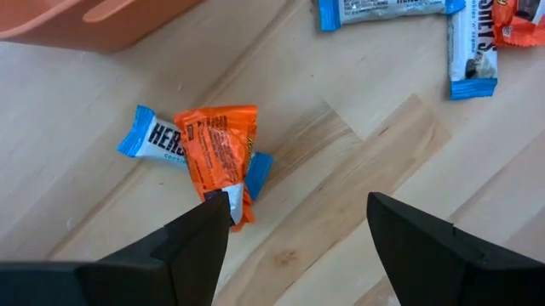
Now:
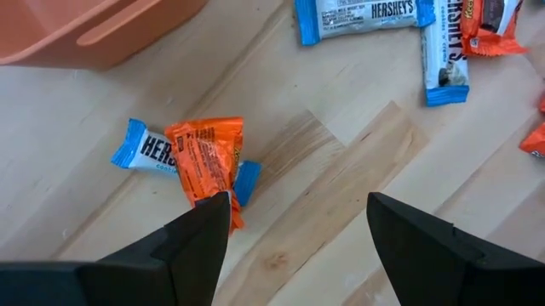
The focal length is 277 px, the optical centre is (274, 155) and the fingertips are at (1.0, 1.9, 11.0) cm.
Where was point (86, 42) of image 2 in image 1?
[93, 18]
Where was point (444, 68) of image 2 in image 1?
[472, 59]
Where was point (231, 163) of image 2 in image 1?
[244, 154]
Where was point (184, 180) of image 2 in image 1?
[193, 171]
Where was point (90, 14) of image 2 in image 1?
out of view
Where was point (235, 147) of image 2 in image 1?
[248, 137]
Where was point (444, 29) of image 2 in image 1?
[474, 16]
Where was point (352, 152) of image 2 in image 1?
[369, 147]
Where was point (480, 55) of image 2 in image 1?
[512, 45]
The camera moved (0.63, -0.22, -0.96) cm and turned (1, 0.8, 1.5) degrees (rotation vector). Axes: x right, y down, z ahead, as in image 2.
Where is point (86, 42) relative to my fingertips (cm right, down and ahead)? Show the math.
Same point in image 1: (93, 18)
Lens distortion: small
With the camera's turn undone = (93, 18) rotated by (-1, -0.8, -1.5) degrees = (85, 28)
Shift in y = 28 − 42 = -14 px
Pixels from centre = 28 − 155 = -127 px
Depth = (focal length × move down − pixels from centre × move ahead) ÷ shift = (277 × (-0.22) − (-127) × (-0.96)) ÷ (-14) = (-60.94 − 121.92) ÷ (-14) = -182.86 ÷ (-14) = 13.1 cm
Right of the camera ≈ -9.0 cm
Down from the camera ≈ -5.5 cm
Offset = (right, down, depth) − fingertips = (-9.0, -5.5, 13.1) − (1.0, 1.9, 11.0) = (-10.0, -7.4, 2.1) cm
Between the fingers? no
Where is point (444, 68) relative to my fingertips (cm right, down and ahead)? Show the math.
Same point in image 1: (472, 59)
Lens distortion: small
With the camera's turn undone = (472, 59) rotated by (-1, -0.8, -1.5) degrees = (463, 60)
Shift in x = 463 − 444 = 19 px
Pixels from centre = 463 − 274 = 189 px
Depth = (focal length × move right − pixels from centre × move ahead) ÷ shift = (277 × 0.63 − 189 × (-0.96)) ÷ 19 = (174.51 − (-181.44)) ÷ 19 = 355.95 ÷ 19 = 18.7 cm
Right of the camera ≈ 11.6 cm
Down from the camera ≈ -6.0 cm
Offset = (right, down, depth) − fingertips = (11.6, -6.0, 18.7) − (1.0, 1.9, 11.0) = (10.6, -7.9, 7.7) cm
Between the fingers? no
